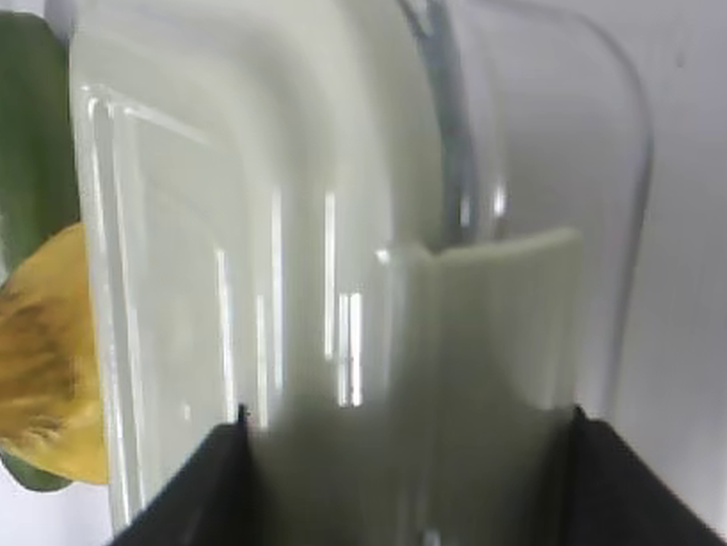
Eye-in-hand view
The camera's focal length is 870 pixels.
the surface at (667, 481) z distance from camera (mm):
142
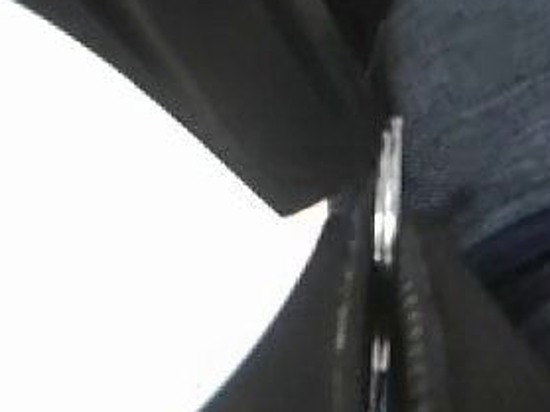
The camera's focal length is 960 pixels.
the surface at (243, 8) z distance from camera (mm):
140
